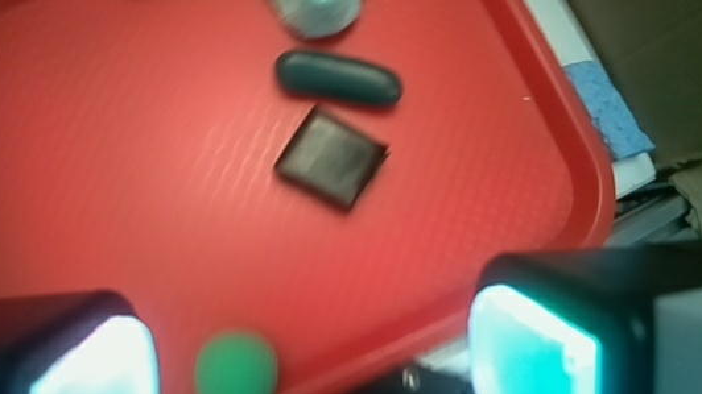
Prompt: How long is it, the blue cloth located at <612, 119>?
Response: 6.5 centimeters.

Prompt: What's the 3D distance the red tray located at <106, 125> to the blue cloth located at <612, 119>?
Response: 30.2 centimeters.

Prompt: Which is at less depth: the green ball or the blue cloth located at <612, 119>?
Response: The green ball.

